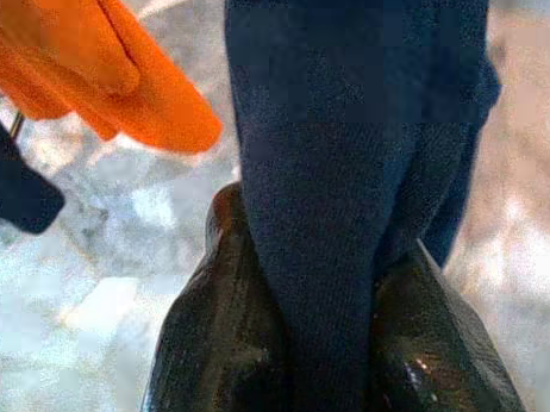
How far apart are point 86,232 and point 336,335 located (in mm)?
921

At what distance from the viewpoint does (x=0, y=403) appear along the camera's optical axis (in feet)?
2.775

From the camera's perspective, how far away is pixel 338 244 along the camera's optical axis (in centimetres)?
6.2

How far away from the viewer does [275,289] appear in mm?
64

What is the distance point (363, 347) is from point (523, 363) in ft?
2.427

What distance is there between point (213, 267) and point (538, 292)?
76.9 centimetres

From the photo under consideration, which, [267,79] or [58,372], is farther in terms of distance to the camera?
[58,372]

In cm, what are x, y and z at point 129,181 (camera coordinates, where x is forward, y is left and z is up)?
(92.0, 28.1, 4.7)

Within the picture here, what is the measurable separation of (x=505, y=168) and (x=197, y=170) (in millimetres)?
536

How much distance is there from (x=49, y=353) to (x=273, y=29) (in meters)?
0.919

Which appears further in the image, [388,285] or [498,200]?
[498,200]

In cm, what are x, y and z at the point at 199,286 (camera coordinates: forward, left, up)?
(6.5, 1.0, -1.1)

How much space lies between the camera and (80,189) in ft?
3.079

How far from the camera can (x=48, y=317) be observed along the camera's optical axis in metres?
0.872

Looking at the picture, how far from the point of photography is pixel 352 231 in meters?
0.062

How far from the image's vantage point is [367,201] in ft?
0.205

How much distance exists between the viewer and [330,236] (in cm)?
6.2

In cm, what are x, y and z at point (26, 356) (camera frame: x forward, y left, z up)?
(85.8, 44.1, -26.7)

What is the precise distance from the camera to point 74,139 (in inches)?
38.47

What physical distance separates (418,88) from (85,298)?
89.4 centimetres
